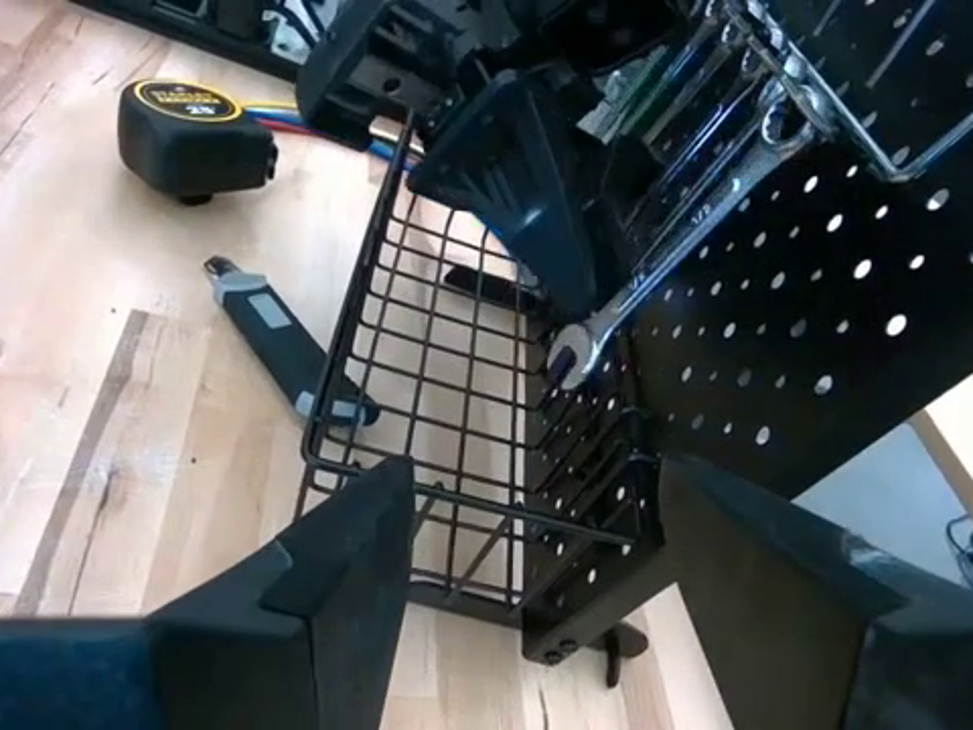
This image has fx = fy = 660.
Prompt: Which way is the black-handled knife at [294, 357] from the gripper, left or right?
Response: Left.

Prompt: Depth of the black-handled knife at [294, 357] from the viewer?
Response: 14.5 inches.

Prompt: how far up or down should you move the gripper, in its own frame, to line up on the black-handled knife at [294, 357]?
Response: Down: 2.7 inches.

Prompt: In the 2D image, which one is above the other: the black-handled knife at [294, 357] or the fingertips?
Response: The black-handled knife at [294, 357].

